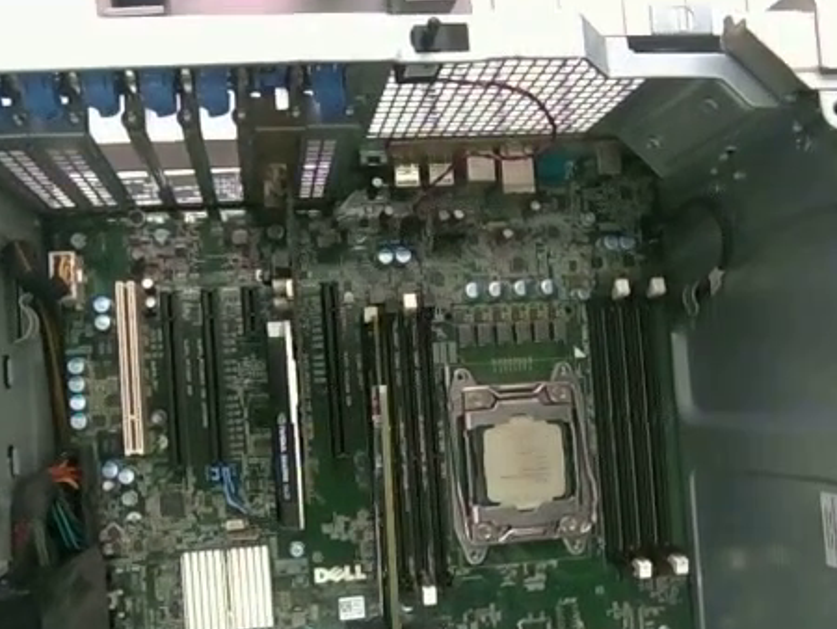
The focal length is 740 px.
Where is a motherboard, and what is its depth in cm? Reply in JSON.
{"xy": [292, 503], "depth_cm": 31.5}
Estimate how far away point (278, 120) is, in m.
0.277
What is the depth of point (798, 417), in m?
0.312
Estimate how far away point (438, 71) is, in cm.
25.7
